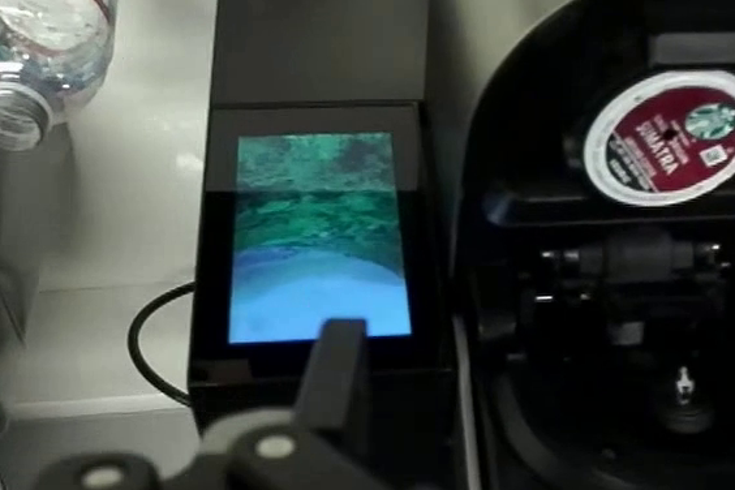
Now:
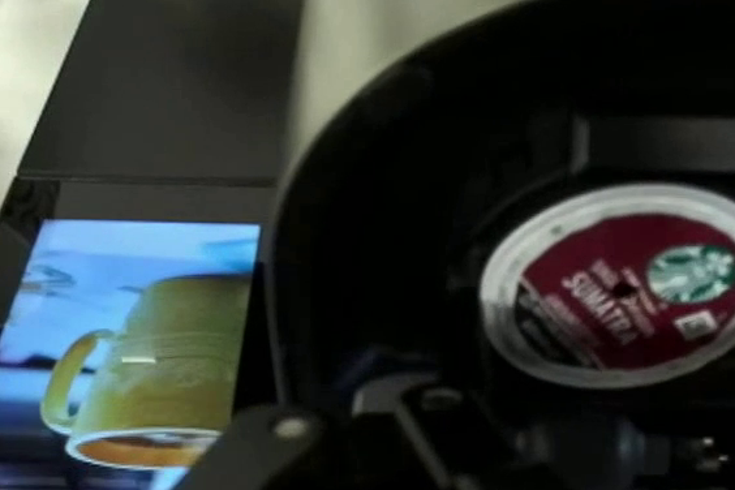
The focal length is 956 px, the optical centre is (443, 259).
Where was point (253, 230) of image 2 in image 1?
[386, 135]
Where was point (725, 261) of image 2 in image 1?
[732, 113]
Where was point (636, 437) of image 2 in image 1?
[672, 243]
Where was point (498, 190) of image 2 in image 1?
[604, 82]
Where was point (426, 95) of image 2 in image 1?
[573, 27]
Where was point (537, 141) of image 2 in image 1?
[624, 52]
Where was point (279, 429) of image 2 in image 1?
on the gripper
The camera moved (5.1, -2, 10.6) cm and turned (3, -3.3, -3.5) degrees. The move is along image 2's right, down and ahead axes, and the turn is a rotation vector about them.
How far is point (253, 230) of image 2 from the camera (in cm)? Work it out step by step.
Match in image 1: (386, 135)
Lens distortion: small
Without the rotation = (386, 135) rotated by (-3, 3.3, 3.5) degrees = (447, 184)
Disparity in x = 447 - 253 = 194 px
Pixels from centre = 447 - 443 = 4 px
Depth = (focal length * move right - pixels from centre * move ahead) / disparity = (956 * 5.1 - 4 * 10.6) / 194 = (4875.6 - 42.4) / 194 = 4833.2 / 194 = 24.9 cm
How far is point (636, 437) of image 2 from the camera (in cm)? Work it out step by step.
Match in image 1: (672, 243)
Lens distortion: small
Without the rotation = (672, 243) rotated by (-3, 3.3, 3.5) degrees = (730, 309)
Disparity in y = 309 - 437 = -128 px
Pixels from centre = 309 - 259 = 50 px
Depth = (focal length * move down - pixels from centre * move ahead) / disparity = (956 * (-2) - 50 * 10.6) / (-128) = (-1912 - 530) / (-128) = -2442 / (-128) = 19.1 cm
